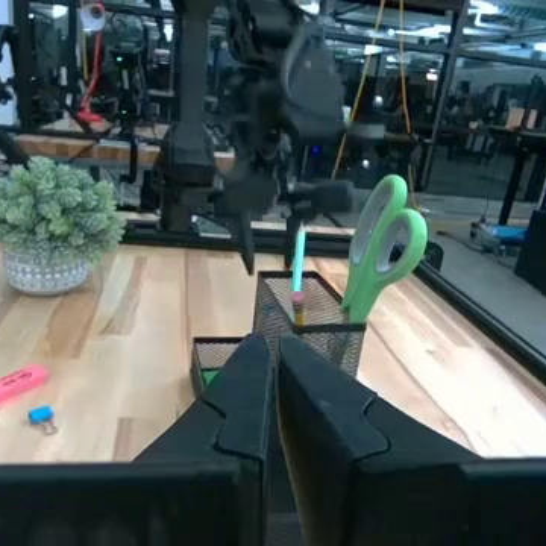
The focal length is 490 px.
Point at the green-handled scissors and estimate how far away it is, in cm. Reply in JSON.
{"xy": [384, 217], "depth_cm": 31.5}
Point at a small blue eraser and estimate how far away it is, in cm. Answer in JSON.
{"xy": [41, 416], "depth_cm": 35.5}
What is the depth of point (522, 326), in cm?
267.5
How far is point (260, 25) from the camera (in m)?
0.453
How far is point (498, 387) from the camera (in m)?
0.465
